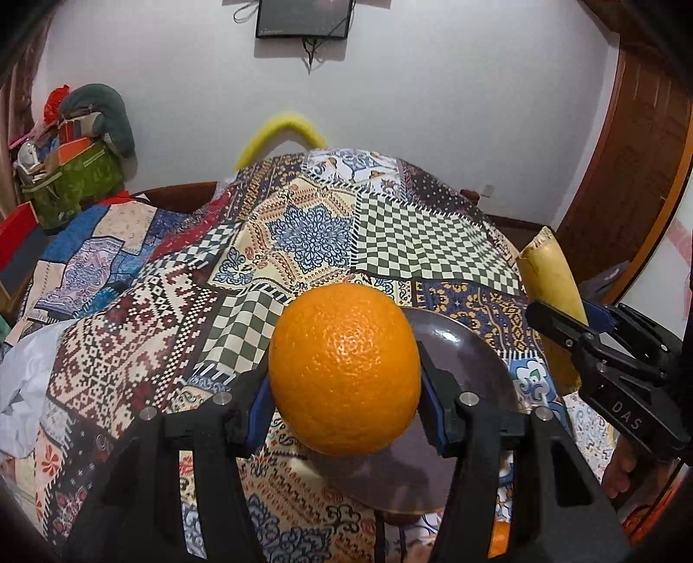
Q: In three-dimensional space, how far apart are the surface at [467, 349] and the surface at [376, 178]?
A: 35.9cm.
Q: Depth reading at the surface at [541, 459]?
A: 4.3cm.
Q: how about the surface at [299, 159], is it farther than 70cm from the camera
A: No.
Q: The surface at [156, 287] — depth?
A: 23.2cm.
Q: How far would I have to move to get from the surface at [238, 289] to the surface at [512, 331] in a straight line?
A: 32.0cm.
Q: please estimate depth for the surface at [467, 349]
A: 23.9cm.
